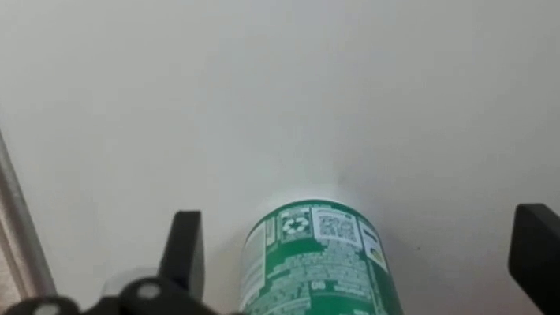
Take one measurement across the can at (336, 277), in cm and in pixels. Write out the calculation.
Physical size: about 5.2 cm
Opposite edges: (240, 287), (390, 272)
Apparent size = sqrt((390 - 240)^2 + (287 - 272)^2) = 151 px
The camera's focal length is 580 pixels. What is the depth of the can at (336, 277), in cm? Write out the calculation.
Distance = focal length * physical size / apparent size = 580 * 5.2 / 151 = 20.0 cm
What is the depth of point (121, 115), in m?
0.214
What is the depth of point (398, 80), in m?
0.205
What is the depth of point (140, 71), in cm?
20.6
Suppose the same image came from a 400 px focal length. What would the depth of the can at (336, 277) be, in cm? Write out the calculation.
Distance = focal length * physical size / apparent size = 400 * 5.2 / 151 = 13.8 cm
